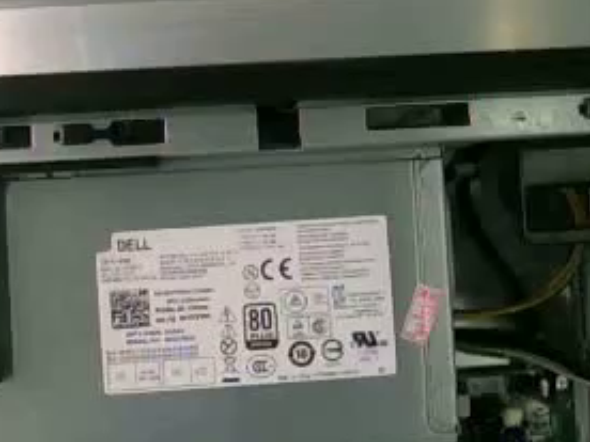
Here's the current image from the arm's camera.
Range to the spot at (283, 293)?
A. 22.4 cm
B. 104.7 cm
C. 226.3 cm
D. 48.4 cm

A

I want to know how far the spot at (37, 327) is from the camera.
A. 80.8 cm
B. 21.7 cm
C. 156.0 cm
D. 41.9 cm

B

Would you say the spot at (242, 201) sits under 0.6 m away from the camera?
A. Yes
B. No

A

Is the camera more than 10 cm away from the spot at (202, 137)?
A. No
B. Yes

B

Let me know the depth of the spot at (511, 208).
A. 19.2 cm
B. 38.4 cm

B

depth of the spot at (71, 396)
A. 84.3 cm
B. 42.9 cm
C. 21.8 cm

C

